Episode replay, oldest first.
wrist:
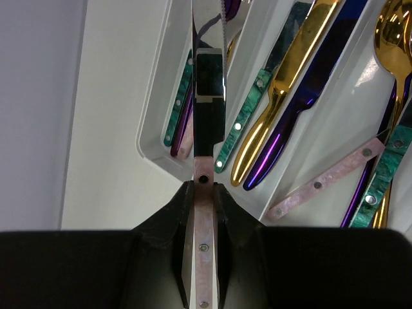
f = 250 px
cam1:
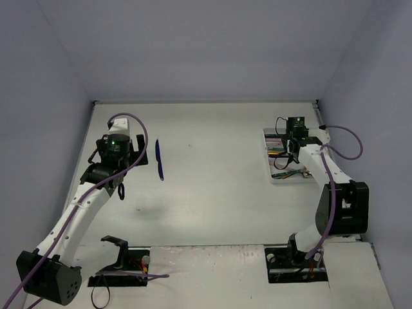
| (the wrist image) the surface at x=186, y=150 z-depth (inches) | 11 |
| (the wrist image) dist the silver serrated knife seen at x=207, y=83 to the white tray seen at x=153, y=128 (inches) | 7 |
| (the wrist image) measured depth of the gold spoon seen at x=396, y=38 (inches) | 6 |
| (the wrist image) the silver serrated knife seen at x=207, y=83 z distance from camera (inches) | 5 |
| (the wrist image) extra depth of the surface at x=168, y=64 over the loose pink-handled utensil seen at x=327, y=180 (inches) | 2 |
